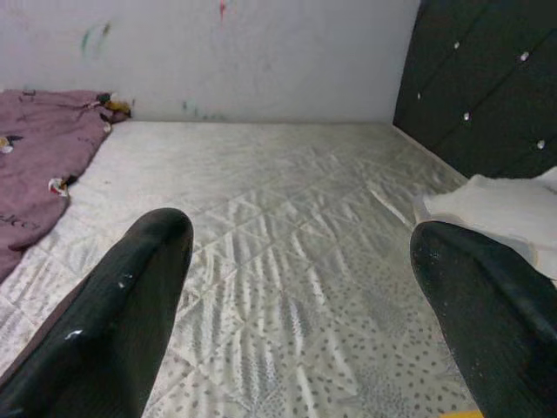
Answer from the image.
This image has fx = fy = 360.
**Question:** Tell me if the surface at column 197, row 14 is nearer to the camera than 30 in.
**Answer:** No.

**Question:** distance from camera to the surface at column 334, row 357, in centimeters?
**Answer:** Approx. 50.6 cm.

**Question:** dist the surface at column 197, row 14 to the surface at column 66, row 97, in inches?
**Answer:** Approx. 21.0 in.

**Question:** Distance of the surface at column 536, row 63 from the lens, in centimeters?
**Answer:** Approx. 84.2 cm.

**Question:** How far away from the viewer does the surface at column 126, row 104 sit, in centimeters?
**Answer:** Approx. 129.0 cm.

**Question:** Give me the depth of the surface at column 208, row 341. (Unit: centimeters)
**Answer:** Approx. 51.5 cm.

